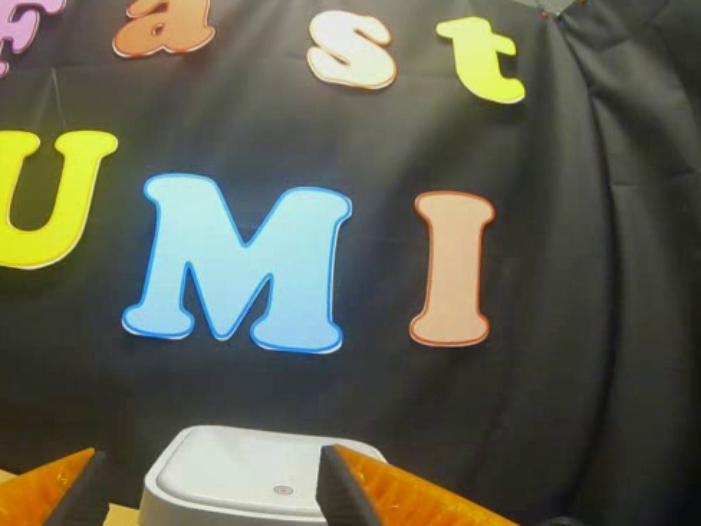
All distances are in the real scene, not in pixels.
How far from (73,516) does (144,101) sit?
2.670 feet

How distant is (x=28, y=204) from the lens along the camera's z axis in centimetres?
63.0

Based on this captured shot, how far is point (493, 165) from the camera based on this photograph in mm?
851

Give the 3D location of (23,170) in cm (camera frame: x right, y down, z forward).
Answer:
(-56.4, -19.2, 63.8)

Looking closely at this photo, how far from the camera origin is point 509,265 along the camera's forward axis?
2.680 ft

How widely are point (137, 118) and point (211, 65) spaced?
0.628 ft

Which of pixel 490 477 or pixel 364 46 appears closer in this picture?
pixel 490 477

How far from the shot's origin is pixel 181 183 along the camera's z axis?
0.697m

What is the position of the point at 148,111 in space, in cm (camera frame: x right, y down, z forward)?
(-34.8, -31.5, 72.1)

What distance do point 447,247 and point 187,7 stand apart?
76.2 cm

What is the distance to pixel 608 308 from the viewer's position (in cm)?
84.6

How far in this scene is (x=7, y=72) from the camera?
2.138ft

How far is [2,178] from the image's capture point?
0.615 metres

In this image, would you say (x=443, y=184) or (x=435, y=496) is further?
(x=443, y=184)

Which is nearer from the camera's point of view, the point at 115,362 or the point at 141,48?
the point at 115,362

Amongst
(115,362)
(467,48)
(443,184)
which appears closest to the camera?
(115,362)

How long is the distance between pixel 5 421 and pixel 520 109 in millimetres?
1223

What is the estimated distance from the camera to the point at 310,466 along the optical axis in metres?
0.352

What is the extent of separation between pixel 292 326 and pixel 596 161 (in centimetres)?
79.6

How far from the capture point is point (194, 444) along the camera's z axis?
0.362 metres

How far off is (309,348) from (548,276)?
480mm

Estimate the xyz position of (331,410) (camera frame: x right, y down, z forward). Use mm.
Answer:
(-20, 263, 693)

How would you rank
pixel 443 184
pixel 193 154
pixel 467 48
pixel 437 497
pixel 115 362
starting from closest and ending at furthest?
pixel 437 497 < pixel 115 362 < pixel 193 154 < pixel 443 184 < pixel 467 48
